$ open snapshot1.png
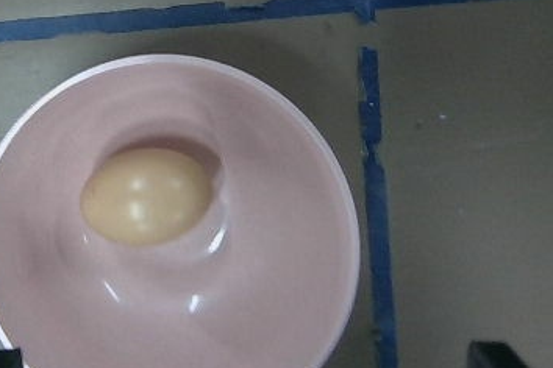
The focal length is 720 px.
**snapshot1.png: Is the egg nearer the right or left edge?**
left

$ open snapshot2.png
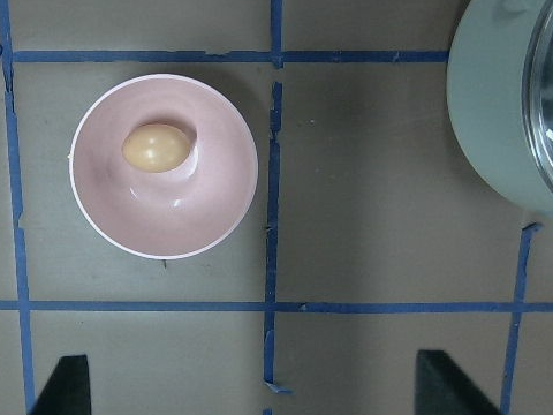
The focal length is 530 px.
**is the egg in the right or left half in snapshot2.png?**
left

